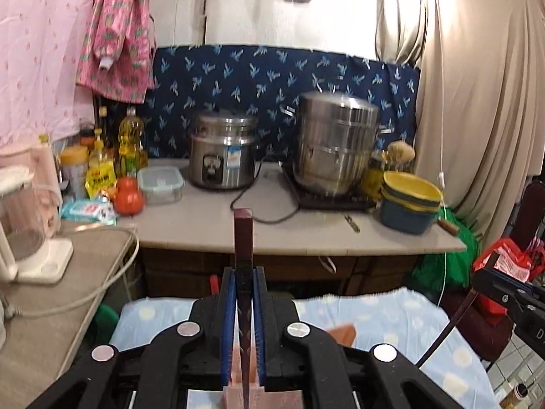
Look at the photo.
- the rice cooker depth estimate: 912 mm.
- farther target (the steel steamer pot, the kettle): The steel steamer pot.
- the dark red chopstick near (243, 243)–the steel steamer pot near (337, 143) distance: 788 mm.
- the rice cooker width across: 226 mm.
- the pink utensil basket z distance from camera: 293 mm.
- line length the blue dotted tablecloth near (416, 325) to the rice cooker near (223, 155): 747 mm.
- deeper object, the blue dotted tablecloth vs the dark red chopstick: The blue dotted tablecloth.
